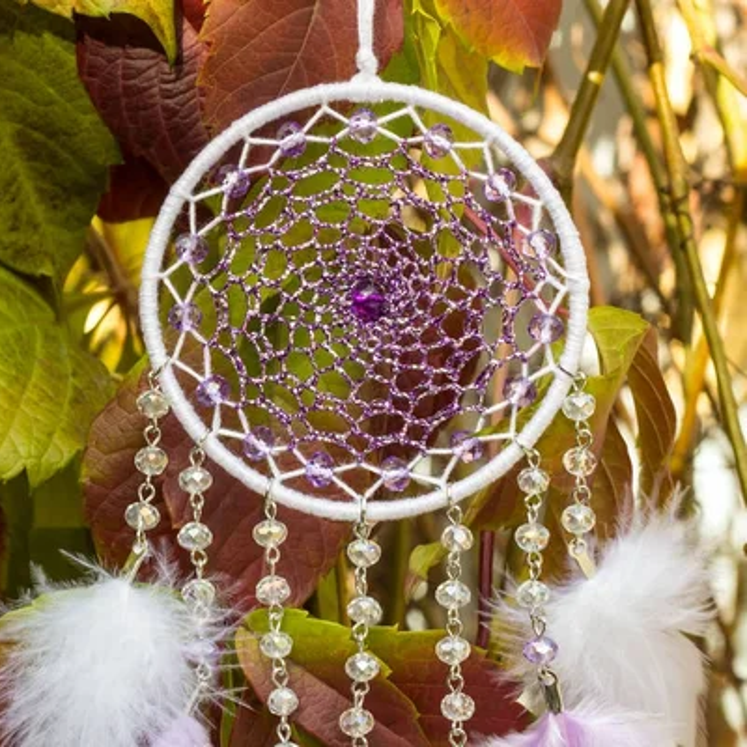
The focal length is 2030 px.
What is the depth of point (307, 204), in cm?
74.2
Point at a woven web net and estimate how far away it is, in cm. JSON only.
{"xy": [365, 303], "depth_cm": 73.8}
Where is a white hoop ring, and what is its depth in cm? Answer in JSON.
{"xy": [368, 96], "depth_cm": 71.7}
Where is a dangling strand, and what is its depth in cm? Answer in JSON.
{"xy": [198, 559], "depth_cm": 72.2}
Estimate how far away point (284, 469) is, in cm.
73.8
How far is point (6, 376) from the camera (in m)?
0.755
